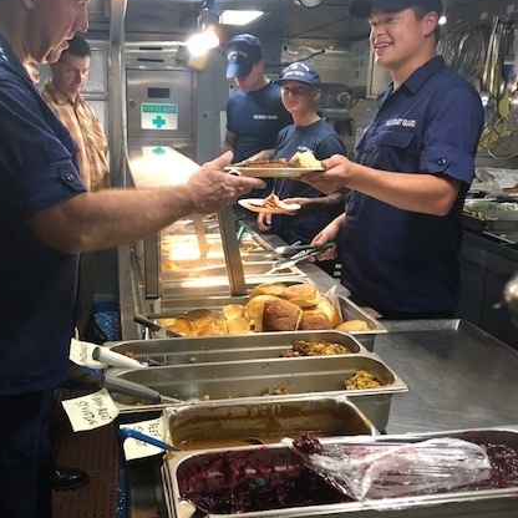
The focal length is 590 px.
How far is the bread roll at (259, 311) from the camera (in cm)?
191.0
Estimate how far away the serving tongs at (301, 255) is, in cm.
278.1
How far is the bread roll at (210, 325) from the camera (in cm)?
186.8
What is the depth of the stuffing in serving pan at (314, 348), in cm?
165.2
